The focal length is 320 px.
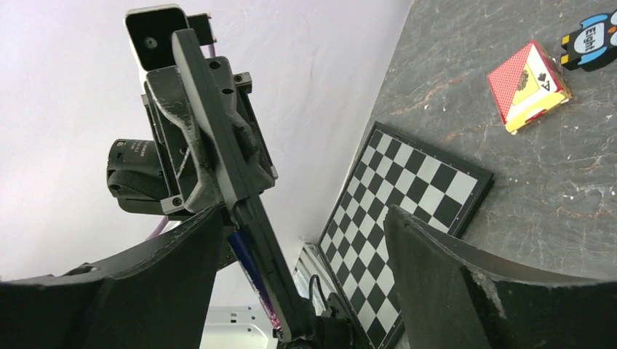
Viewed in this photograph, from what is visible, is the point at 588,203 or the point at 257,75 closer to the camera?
the point at 588,203

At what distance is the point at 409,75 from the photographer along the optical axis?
62.4 centimetres

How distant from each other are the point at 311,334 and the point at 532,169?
349 mm

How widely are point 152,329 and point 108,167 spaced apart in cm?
24.2

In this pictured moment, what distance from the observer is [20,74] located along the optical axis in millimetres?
573

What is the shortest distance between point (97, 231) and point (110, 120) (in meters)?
0.241

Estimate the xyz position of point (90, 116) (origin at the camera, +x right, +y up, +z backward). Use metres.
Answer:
(-0.432, 0.118, -0.622)

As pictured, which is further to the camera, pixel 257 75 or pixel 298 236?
pixel 298 236

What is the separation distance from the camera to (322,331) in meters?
0.508

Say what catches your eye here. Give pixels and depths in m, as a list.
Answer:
- card box [526,86]: 0.364 m

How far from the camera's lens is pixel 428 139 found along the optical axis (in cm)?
52.0

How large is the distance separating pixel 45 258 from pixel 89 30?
1.550 feet

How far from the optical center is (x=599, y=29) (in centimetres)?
31.3

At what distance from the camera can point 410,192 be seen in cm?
48.9

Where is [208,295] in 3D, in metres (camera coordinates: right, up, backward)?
(-0.039, -0.047, -0.123)

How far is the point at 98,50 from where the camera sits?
602 mm

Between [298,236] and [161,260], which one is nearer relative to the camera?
[161,260]

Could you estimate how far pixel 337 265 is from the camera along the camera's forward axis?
2.032ft
